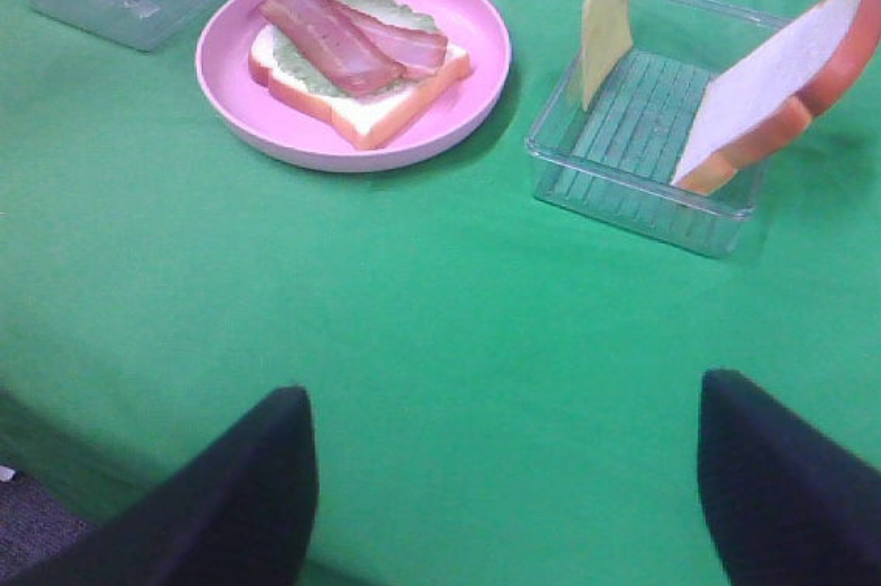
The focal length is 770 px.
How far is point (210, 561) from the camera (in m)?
0.079
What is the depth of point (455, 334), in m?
0.410
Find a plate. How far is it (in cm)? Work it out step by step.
Location: (273, 127)
Endpoints: (196, 65), (509, 65)
Apparent size = 509 - 196 = 313 px
Actual size ≈ 20.1 cm
Distance from the camera = focal length · actual size / apparent size = 770 · 20.1 / 313 = 49.4 cm
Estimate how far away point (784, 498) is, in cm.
9.1
